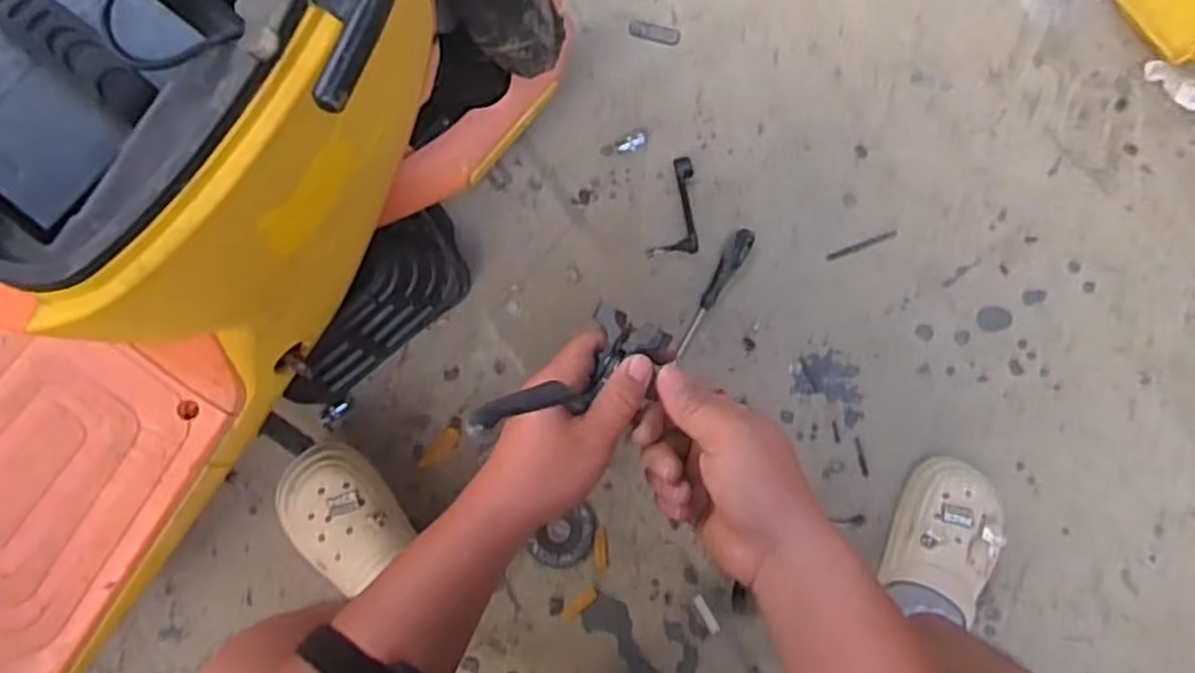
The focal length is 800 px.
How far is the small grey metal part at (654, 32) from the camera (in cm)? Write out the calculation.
Edges: (628, 27), (680, 39)
True size ≈ 7.3 cm
Size in the image = sqrt((680 - 628)^2 + (39 - 27)^2) = 53 px
Depth = focal length * true size / size in the image = 800 * 7.3 / 53 = 110.2 cm
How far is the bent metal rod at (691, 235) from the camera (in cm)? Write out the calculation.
Edges: (680, 156), (682, 253)
True size ≈ 12.6 cm
Size in the image = sqrt((682 - 680)^2 + (253 - 156)^2) = 97 px
Depth = focal length * true size / size in the image = 800 * 12.6 / 97 = 103.9 cm
